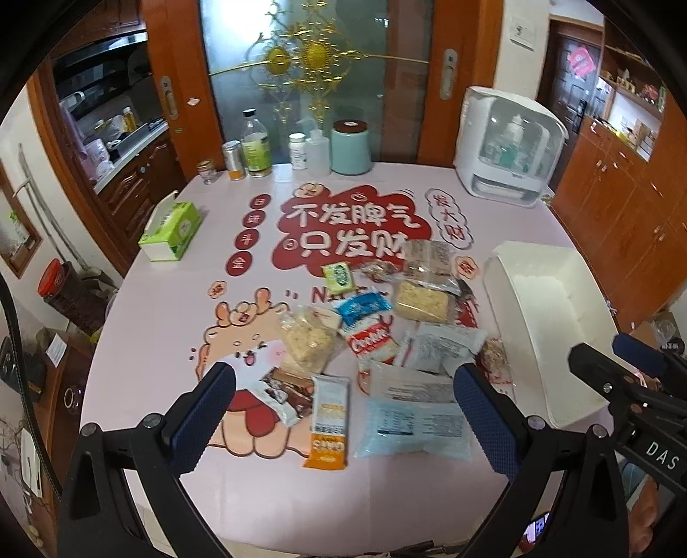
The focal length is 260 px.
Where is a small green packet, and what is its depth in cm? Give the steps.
Pixel: (339, 277)
Edge pixels: (325, 282), (352, 275)
Span in pixels = √((352 − 325)² + (282 − 275)²) = 28 px
Actual span ≈ 4.5 cm
Distance = focal length × actual span ÷ span in pixels = 260 × 4.5 ÷ 28 = 41.8 cm
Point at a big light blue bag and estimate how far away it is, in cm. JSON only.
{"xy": [414, 429], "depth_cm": 27.4}
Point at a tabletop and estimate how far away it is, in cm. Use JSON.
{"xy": [150, 326], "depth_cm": 38.9}
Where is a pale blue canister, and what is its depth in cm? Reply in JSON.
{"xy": [351, 147], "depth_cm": 58.3}
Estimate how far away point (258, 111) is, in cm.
59.7
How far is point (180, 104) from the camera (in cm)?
52.0
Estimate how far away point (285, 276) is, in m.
0.452
